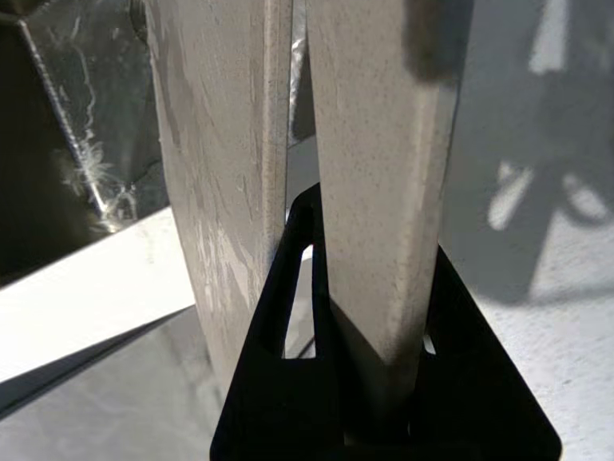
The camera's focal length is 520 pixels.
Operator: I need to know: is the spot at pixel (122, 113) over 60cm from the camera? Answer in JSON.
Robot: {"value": true}
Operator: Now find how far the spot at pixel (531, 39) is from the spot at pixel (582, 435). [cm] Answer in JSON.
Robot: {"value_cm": 31.2}
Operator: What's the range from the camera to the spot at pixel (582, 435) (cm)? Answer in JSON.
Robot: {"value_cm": 41.2}
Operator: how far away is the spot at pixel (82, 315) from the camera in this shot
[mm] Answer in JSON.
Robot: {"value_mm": 555}
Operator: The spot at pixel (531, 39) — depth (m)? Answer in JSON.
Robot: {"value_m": 0.387}
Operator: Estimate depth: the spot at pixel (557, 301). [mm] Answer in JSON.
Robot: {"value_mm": 405}
